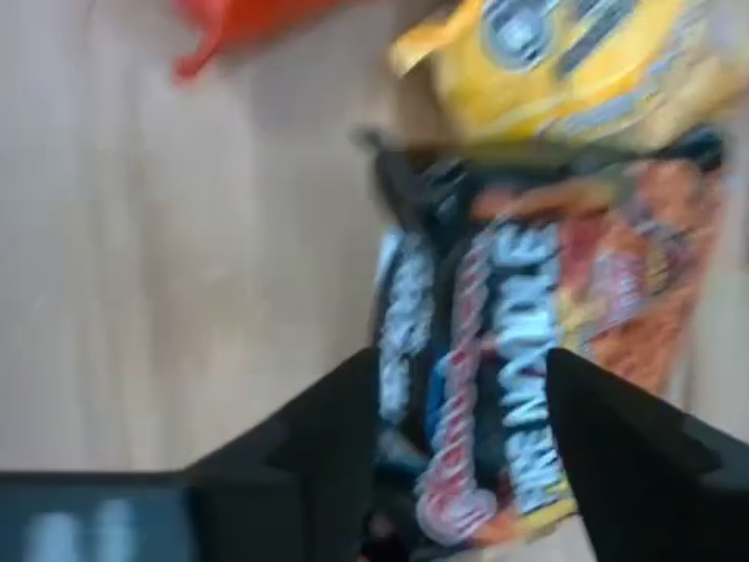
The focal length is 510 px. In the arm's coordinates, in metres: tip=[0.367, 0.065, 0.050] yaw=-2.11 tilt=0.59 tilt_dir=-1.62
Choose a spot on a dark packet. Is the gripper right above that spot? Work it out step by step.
Dark packet: pixel (500, 314)
Where the gripper would land: (438, 360)
Offset right in the picture ≈ 0.014 m
Offset up in the picture ≈ 0.011 m
Picture right, in the arm's axes = (cos(yaw), sin(yaw)) = (cos(-2.11), sin(-2.11)) = (-0.513, -0.858)
Picture up, in the arm's axes = (-sin(yaw), cos(yaw)) = (0.858, -0.513)
Move = offset right × picture right + offset up × picture up = 0.014 × (-0.513, -0.858) + 0.011 × (0.858, -0.513) = (0.002, -0.018) m
Target = tip + move = (0.367, 0.065) + (0.002, -0.018) = (0.369, 0.047) m
Distance to move = √(0.002² + (-0.018)²) = 0.018 m
Lined up (within 0.02 m)? 0.018 < 0.02, so yes
